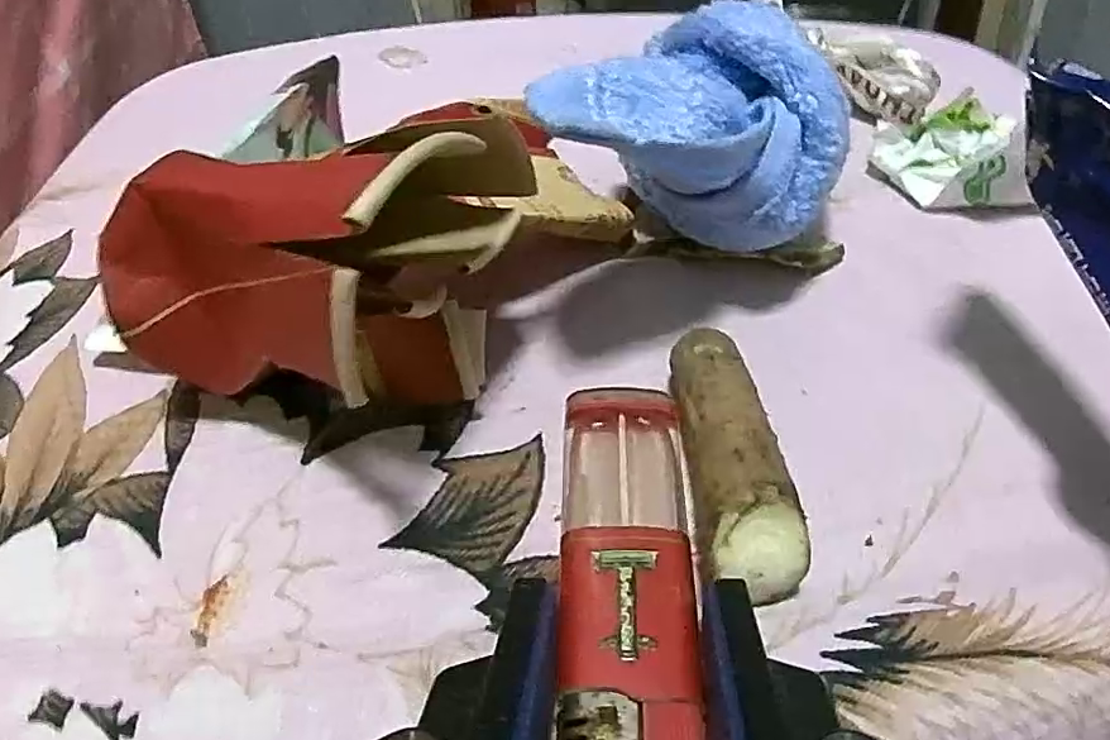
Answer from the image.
Operator: Point to a torn red paper carton, then give the depth in inches.
Robot: <264, 275>, 5 in
Operator: depth from camera for the blue cloth
Use inches. Round it. Just the number.
Robot: 6
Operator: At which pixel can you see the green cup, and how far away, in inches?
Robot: no green cup visible
Operator: Locate a red lighter with one point.
Robot: <627, 553>
Operator: Give a pixel on the tan root stick, and its distance along the optical axis in inches.
Robot: <738, 458>, 5 in
